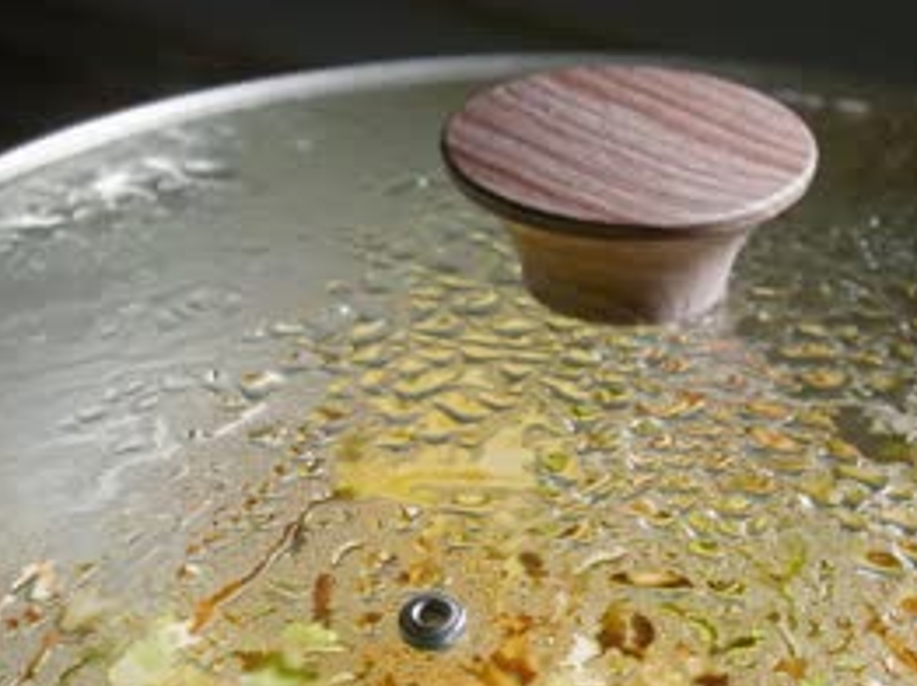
What's the depth of the lid knob base seen at 624,274 in this frame? Answer in a sentence. Answer: I'd estimate 21.7 inches.
Could you estimate how far the point at 267,390 is from the camera? Tell me briefly. Answer: Approximately 22.1 inches.
How far into the scene is the point at 201,516, counting from the camera? Answer in a sentence. Answer: I'd say 20.8 inches.
Let me know whether the point at 386,547 is farther from the camera than 40 inches. Answer: no
How much distance separates the camera from the point at 477,127? Tell me briefly. Answer: Roughly 22.0 inches.
